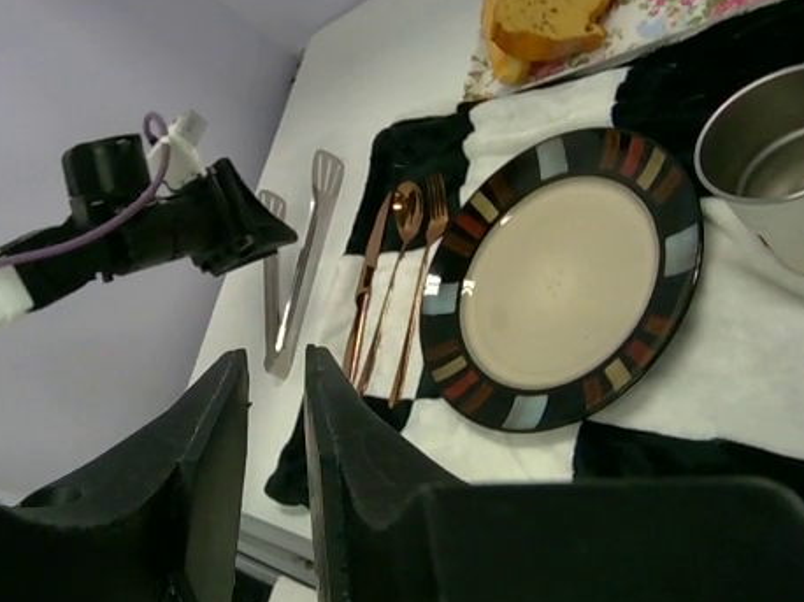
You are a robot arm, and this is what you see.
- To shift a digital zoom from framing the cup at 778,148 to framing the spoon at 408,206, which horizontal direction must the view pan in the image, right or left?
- Left
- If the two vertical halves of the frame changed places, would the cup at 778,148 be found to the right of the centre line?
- No
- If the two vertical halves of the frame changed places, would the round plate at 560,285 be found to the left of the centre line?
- Yes
